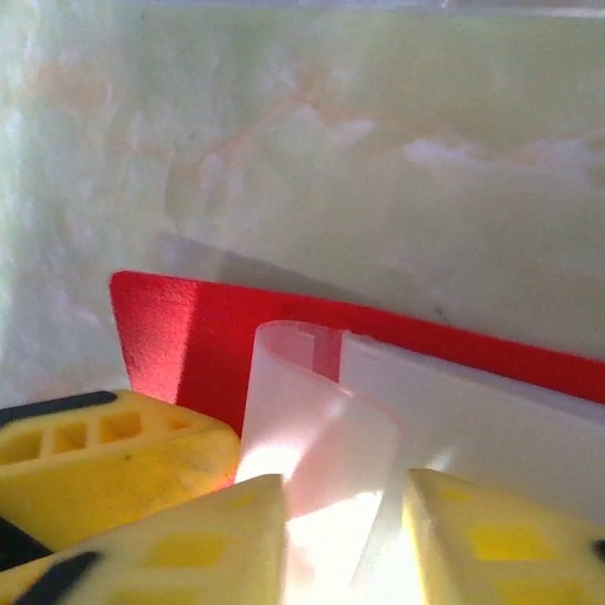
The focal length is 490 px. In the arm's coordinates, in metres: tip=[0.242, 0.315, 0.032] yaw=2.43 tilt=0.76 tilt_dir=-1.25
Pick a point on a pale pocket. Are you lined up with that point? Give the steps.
Pale pocket: pixel (536, 429)
Where the gripper would land if it went straight down: (390, 469)
Offset right in the image: about 0.030 m
Offset up in the image: about 0.014 m
Image right, in the arm's axes = (cos(yaw), sin(yaw)) = (cos(2.43), sin(2.43)) = (-0.757, 0.653)
Image up, in the arm's axes = (-sin(yaw), cos(yaw)) = (-0.653, -0.757)
Move = offset right * image right + offset up * image up = 0.030 * (-0.757, 0.653) + 0.014 * (-0.653, -0.757) = (-0.032, 0.009) m
Goal = tip + move = (0.242, 0.315) + (-0.032, 0.009) = (0.210, 0.324) m
Distance to move = sqrt((-0.032)^2 + 0.009^2) = 0.033 m
Lined up (within 0.02 m)? 0.033 >= 0.02, so no
